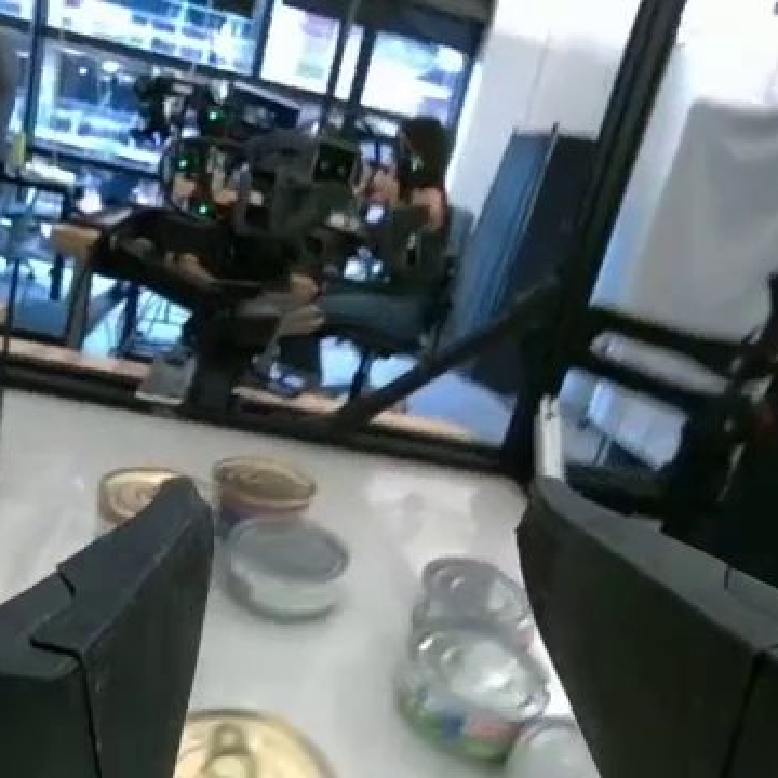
(1) Width across the silver-lidded tin at (x=472, y=681), please.
Options: 11.8 inches | 5.8 inches | 2.8 inches
Solution: 2.8 inches
(2) From the camera's point of view, which is nearer: the silver tin at (x=284, y=554) or the silver-lidded tin at (x=472, y=681)?
Options: the silver tin | the silver-lidded tin
Solution: the silver-lidded tin
(3) What's the camera depth reading for the gold lid at (x=240, y=744)?
Options: 7.6 inches | 3.1 inches | 4.8 inches | 12.0 inches
Solution: 12.0 inches
(4) Length of the straight line joining the silver-lidded tin at (x=472, y=681) and the silver tin at (x=284, y=554)?
Options: 3.5 inches | 17.8 inches | 10.4 inches | 6.0 inches
Solution: 6.0 inches
